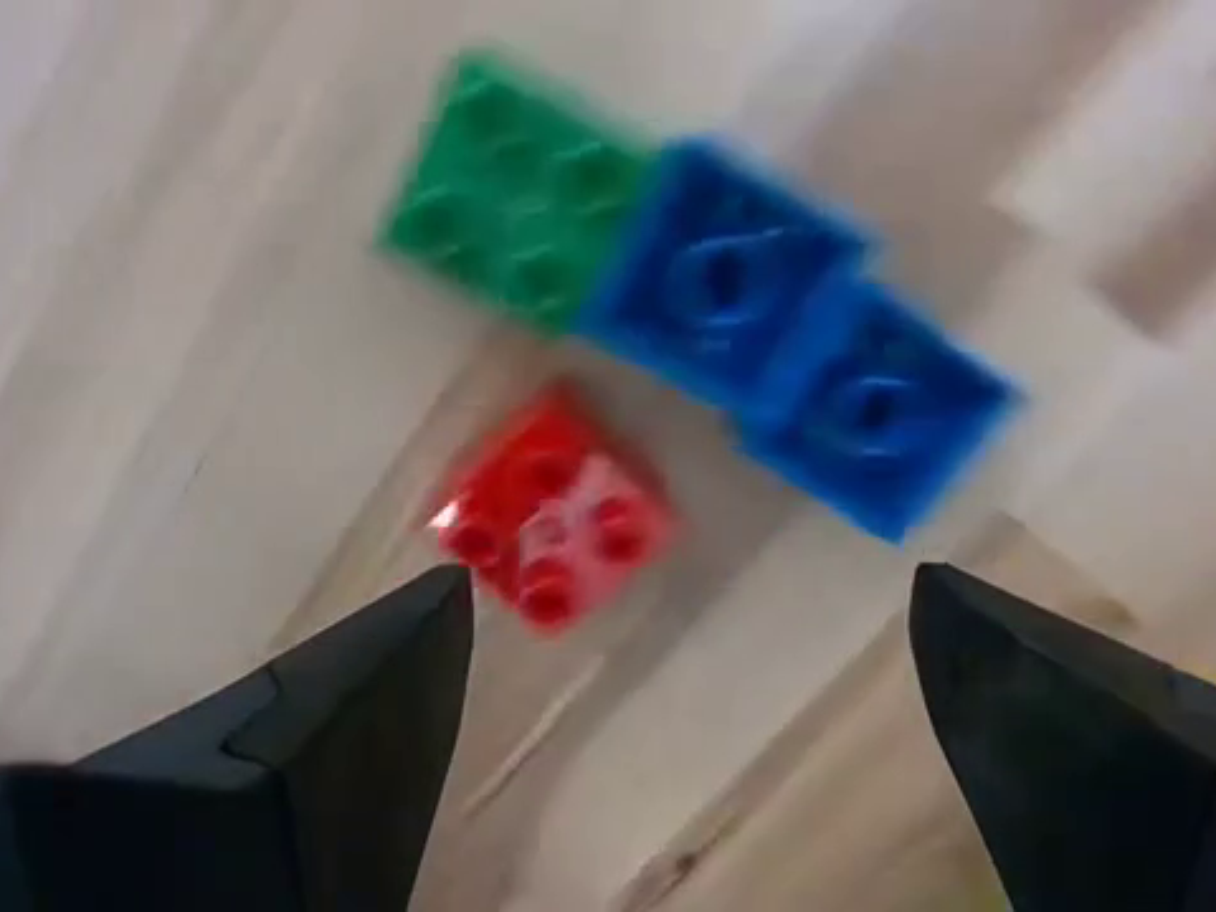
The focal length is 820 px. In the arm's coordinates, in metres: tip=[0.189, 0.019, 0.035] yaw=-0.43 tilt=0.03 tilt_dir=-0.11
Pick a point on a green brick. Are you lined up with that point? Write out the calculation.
Green brick: at (515, 188)
Going straight down, the gripper lands at: (672, 480)
Gap right in the picture ~ -0.025 m
Gap up in the picture ~ 0.052 m
Picture right, in the arm's axes = (cos(yaw), sin(yaw)) = (cos(-0.43), sin(-0.43)) = (0.909, -0.417)
Picture up, in the arm's axes = (-sin(yaw), cos(yaw)) = (0.417, 0.909)
Move = gap right * picture right + gap up * picture up = -0.025 * (0.909, -0.417) + 0.052 * (0.417, 0.909) = (-0.001, 0.058) m
Target = tip + move = (0.189, 0.019) + (-0.001, 0.058) = (0.188, 0.077) m
Distance to move = sqrt((-0.001)**2 + 0.058**2) = 0.058 m
Lined up (within 0.02 m)? 0.058 >= 0.02, so no
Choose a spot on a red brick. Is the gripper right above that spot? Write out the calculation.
Red brick: at (548, 518)
Going straight down, the gripper lands at: (672, 480)
Gap right in the picture ~ -0.022 m
Gap up in the picture ~ 0.001 m
Picture right, in the arm's axes = (cos(yaw), sin(yaw)) = (cos(-0.43), sin(-0.43)) = (0.909, -0.417)
Picture up, in the arm's axes = (-sin(yaw), cos(yaw)) = (0.417, 0.909)
Move = gap right * picture right + gap up * picture up = -0.022 * (0.909, -0.417) + 0.001 * (0.417, 0.909) = (-0.020, 0.010) m
Target = tip + move = (0.189, 0.019) + (-0.020, 0.010) = (0.169, 0.029) m
Distance to move = sqrt((-0.020)**2 + 0.010**2) = 0.022 m
Lined up (within 0.02 m)? 0.022 >= 0.02, so no
